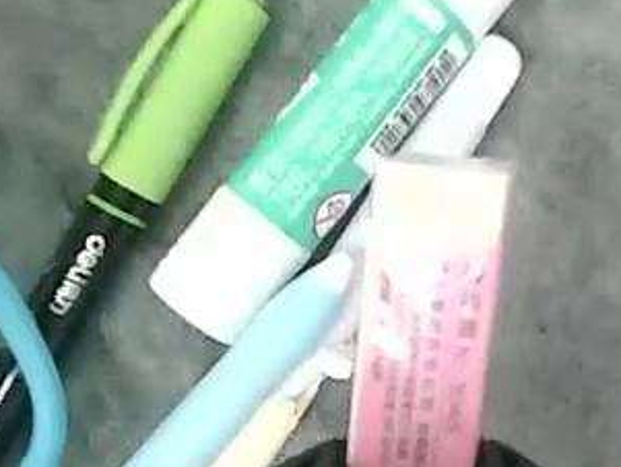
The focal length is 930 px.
Question: How far is the surface at column 339, row 145 located from the surface at column 93, row 147? Measure in centimetres. Number only.
Answer: 4.3

Question: Give me the range from the camera to the surface at column 529, row 63. Measure in centimetres. Number only.
Answer: 18.0

Question: I want to know how far the surface at column 291, row 73 is from the surface at column 529, row 63. Measure in centimetres. Number only.
Answer: 4.6

Question: What's the depth of the surface at column 395, row 9 in this frame? Measure in centimetres. Number only.
Answer: 17.0

Question: Depth reading at the surface at column 506, row 25? Measure in centimetres. Number only.
Answer: 18.1

